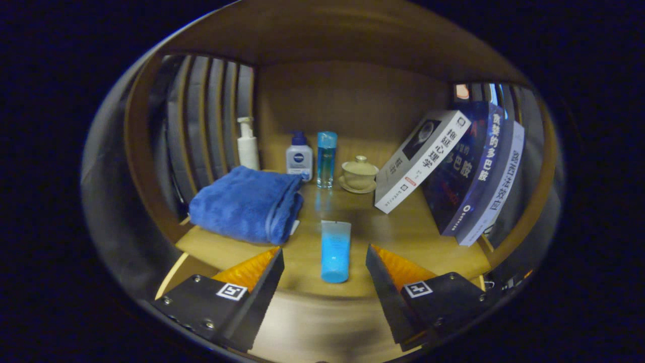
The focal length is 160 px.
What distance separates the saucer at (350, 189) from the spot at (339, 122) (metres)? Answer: My estimate is 0.189m.
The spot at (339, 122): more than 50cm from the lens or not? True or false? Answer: false
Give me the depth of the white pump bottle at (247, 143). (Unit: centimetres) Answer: It's roughly 31.8cm from the lens.
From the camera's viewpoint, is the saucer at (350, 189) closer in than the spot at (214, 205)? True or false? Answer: false
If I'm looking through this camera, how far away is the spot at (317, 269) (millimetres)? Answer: About 177mm.
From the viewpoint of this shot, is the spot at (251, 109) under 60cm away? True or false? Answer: true
